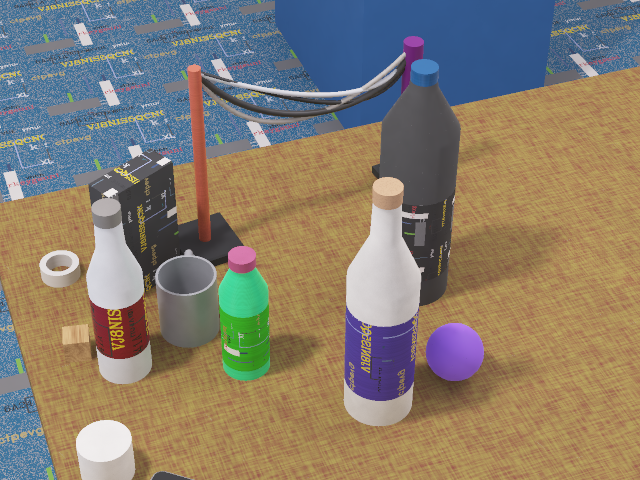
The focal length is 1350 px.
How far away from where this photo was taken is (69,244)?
5.561ft

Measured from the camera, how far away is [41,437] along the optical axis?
2.281 meters

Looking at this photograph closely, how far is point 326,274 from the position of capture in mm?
1654

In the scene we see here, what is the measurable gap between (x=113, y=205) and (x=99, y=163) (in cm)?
151.2

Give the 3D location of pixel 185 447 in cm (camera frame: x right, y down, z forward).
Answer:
(-14.4, 22.2, 144.0)

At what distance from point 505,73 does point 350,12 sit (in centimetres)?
38.8

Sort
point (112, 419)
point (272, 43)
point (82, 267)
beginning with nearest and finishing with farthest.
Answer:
point (112, 419)
point (82, 267)
point (272, 43)

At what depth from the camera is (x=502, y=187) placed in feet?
5.869

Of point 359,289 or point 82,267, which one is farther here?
point 82,267

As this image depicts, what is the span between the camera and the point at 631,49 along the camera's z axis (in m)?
3.229

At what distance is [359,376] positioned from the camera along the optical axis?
1425 mm

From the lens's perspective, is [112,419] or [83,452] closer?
[83,452]

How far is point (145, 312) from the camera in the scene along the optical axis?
1475 mm

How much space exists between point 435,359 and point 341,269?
0.224 meters

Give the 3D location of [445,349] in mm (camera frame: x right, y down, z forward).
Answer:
(138, 120, 1477)

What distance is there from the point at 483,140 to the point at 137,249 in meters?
0.550

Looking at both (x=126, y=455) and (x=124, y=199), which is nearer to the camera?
(x=126, y=455)

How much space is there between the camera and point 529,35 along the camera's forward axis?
287.1 cm

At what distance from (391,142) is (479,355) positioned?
25.4 centimetres

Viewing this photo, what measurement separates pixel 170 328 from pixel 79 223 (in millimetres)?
260

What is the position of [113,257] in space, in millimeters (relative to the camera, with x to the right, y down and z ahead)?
(-216, 18, 1408)

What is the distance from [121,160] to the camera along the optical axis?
2880 mm

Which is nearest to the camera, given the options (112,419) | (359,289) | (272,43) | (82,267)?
(359,289)
